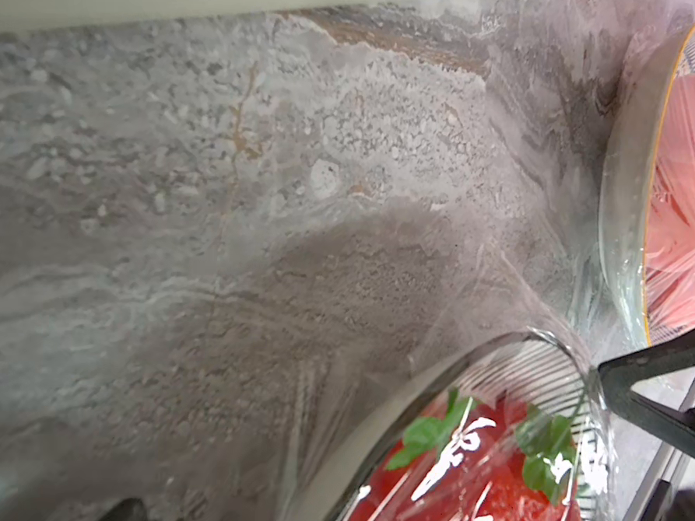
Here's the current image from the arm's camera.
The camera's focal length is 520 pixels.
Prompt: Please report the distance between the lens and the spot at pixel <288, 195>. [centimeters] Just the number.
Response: 13.5

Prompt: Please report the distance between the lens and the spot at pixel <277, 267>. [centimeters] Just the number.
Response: 13.6

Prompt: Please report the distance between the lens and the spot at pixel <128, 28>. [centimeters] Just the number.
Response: 10.3

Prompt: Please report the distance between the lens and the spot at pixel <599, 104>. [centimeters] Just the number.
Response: 27.4

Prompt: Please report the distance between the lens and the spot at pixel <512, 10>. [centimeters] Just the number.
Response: 19.6

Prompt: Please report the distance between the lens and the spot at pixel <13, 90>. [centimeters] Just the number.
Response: 9.3

